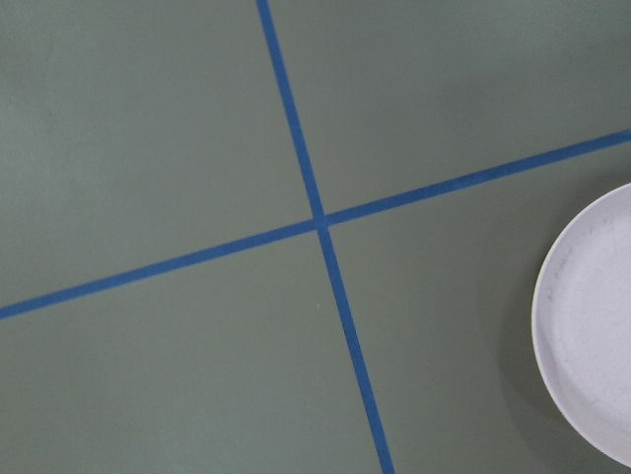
range to the spot at [235, 405]	388mm.
range to the spot at [72, 399]	396mm.
range to the spot at [428, 314]	383mm.
range to the spot at [77, 37]	410mm.
range to the spot at [74, 211]	403mm.
range to the spot at [242, 205]	395mm.
the spot at [144, 208] depth	400mm.
